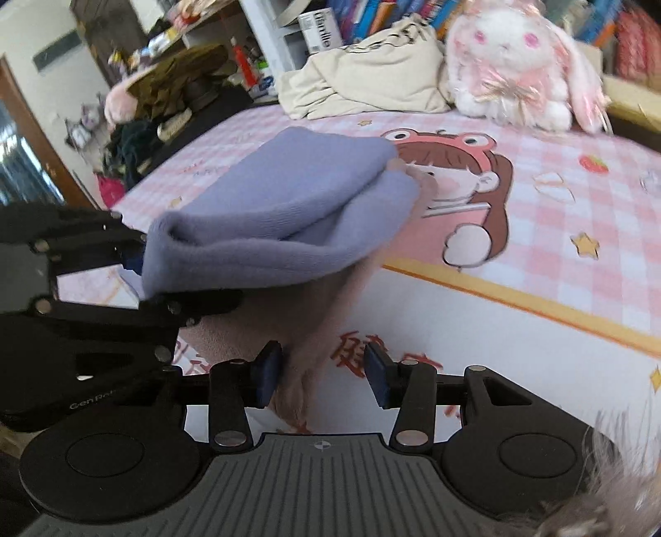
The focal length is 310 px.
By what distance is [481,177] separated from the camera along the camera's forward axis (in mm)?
242

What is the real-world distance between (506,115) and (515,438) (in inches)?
14.41

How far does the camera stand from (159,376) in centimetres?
7.9

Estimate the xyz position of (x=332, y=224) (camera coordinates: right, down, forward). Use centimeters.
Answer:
(0.6, -2.9, 17.1)

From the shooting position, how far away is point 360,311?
19.3cm

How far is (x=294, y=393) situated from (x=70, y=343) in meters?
0.108

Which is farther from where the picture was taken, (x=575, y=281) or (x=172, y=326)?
(x=575, y=281)

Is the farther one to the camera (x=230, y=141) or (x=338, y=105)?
(x=230, y=141)

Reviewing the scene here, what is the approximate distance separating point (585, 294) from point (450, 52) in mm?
335

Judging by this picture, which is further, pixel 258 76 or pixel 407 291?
pixel 258 76

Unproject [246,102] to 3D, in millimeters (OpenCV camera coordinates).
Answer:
(-196, -453, 699)

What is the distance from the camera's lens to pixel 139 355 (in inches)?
3.95

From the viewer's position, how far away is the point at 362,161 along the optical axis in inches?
8.15

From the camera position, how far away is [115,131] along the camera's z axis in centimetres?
72.9

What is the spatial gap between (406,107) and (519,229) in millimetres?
275

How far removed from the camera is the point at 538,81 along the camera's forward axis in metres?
0.224

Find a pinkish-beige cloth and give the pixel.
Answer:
(298,331)

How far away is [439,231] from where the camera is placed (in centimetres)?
21.5

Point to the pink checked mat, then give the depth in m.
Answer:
[558,165], 0.222 m
